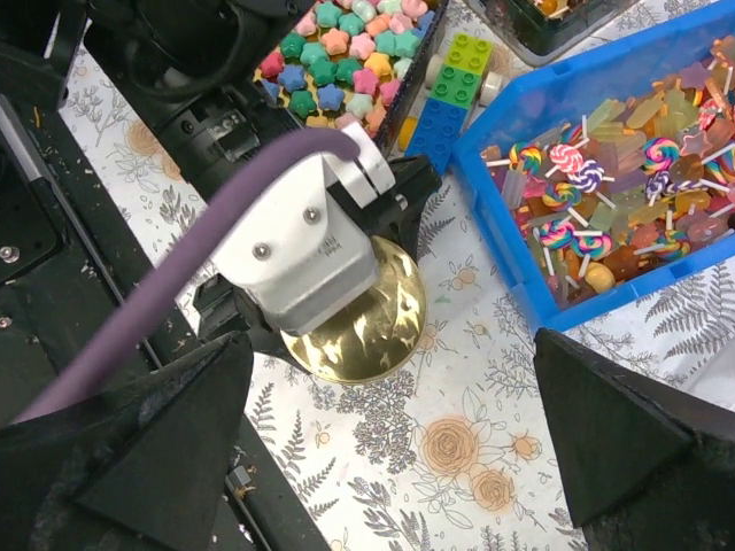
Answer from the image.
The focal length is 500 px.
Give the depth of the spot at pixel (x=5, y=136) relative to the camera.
approximately 44.2cm
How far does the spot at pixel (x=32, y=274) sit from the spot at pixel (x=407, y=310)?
approximately 32.2cm
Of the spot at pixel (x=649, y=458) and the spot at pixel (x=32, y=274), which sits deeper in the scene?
the spot at pixel (x=32, y=274)
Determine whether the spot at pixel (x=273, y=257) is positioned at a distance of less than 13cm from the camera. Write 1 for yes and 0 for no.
0
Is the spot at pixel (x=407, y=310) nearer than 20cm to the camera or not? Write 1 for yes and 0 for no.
0
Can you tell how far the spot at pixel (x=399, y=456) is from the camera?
approximately 35.5cm
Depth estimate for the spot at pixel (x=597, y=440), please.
approximately 9.9cm
